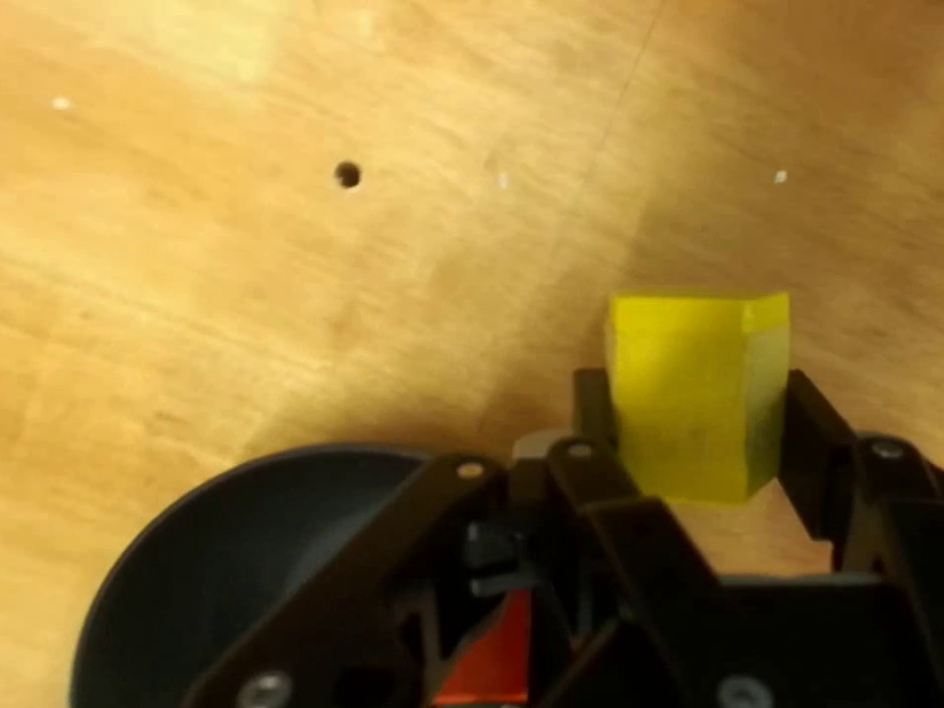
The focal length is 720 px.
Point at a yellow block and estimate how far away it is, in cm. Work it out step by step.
Location: (689, 403)
Edges: (697, 296), (699, 504)
Apparent size = √((699 − 697)² + (504 − 296)²) = 208 px
True size ≈ 4.4 cm
Depth = focal length × true size / apparent size = 720 × 4.4 / 208 = 15.2 cm
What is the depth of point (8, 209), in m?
0.259
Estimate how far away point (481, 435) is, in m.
0.273
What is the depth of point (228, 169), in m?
0.259
